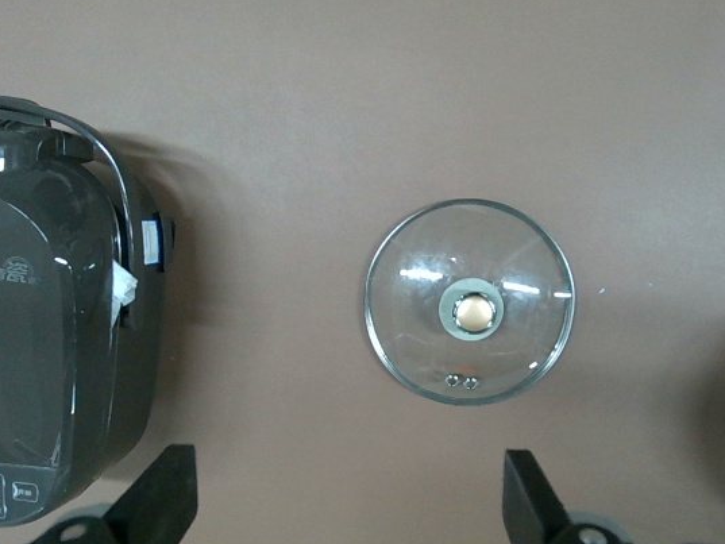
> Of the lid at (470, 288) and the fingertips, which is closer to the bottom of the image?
The fingertips are closer to the bottom edge than the lid at (470, 288).
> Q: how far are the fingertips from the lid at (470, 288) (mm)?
I'd put it at 414 mm.
